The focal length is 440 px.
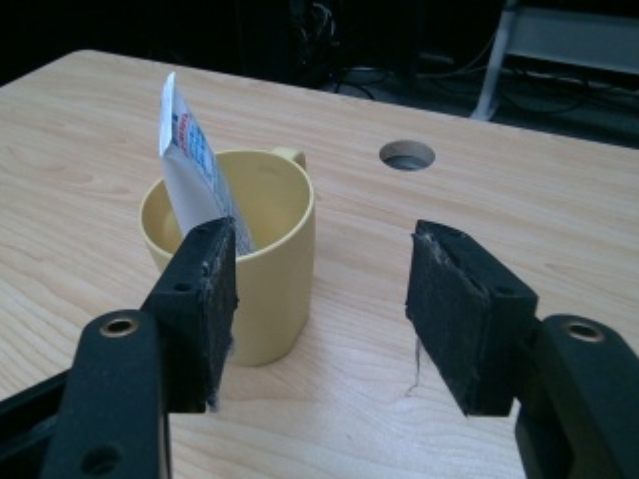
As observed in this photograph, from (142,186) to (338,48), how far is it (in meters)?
1.673

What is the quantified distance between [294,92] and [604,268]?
35.3 cm

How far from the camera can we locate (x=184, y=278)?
0.077m

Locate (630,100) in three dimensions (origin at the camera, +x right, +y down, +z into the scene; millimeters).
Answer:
(1197, -538, 1758)

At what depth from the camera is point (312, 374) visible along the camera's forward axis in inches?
9.94

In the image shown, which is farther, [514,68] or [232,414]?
[514,68]

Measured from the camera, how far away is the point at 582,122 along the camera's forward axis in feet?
5.477

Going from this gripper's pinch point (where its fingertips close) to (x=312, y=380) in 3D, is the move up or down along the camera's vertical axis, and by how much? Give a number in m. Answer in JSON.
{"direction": "down", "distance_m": 0.074}

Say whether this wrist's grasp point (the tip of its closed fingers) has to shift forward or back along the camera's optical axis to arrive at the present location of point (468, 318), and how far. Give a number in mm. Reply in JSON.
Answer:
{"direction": "back", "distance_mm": 33}

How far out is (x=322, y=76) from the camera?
1837 mm

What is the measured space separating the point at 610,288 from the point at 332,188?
20.8 centimetres

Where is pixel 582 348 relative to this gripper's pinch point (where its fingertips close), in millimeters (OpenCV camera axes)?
(38, 9, -47)

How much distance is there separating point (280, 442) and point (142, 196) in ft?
0.820

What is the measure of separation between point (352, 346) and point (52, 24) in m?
1.190

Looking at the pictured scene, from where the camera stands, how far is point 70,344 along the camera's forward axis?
0.885 ft

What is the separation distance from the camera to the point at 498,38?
1.462 metres

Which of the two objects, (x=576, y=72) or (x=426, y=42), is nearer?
(x=576, y=72)

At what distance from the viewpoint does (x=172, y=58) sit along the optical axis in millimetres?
1529

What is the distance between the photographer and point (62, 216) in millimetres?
360

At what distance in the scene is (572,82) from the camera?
5.999 feet

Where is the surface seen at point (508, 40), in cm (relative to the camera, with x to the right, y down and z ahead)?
(61.7, -65.3, 146.5)

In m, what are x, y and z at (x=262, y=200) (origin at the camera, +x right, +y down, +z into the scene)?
(-0.034, -0.023, 0.255)

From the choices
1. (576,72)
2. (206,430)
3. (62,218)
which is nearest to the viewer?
(206,430)

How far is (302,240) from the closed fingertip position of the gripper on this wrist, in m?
0.087

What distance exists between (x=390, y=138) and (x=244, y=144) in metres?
0.143

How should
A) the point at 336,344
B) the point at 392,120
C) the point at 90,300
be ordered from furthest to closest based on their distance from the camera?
the point at 392,120
the point at 90,300
the point at 336,344

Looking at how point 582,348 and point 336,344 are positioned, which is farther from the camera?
point 336,344
